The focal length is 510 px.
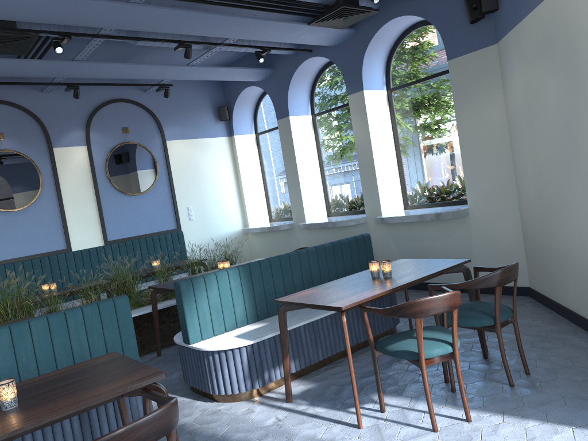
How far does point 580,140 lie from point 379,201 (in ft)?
10.6

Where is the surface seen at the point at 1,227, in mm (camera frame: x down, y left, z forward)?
(90, 3979, 6926)

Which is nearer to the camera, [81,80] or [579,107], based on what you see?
[579,107]

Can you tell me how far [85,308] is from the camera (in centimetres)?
348

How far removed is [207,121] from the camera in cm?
904

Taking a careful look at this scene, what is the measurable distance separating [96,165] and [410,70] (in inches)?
190

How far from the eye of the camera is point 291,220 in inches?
359

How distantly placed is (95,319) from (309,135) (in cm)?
541

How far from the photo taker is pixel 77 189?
7582mm

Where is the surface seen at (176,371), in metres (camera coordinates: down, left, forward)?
(1.42, 1.11, 4.79)

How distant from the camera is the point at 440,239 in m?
6.19

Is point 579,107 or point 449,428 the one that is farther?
point 579,107

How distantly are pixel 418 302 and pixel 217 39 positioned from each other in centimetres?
505

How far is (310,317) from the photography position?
4.22 metres

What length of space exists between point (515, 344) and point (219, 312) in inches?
94.9

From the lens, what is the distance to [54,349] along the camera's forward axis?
131 inches

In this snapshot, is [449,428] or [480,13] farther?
[480,13]

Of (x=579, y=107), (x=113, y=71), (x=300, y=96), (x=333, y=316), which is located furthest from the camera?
(x=300, y=96)

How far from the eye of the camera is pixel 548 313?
4765 mm

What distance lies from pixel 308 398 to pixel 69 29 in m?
4.61

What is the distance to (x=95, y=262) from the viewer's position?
7607 millimetres

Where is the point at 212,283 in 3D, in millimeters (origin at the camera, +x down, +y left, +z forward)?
(509, 657, 4088)

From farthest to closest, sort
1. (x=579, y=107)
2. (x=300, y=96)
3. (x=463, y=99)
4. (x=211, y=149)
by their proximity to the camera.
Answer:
1. (x=211, y=149)
2. (x=300, y=96)
3. (x=463, y=99)
4. (x=579, y=107)
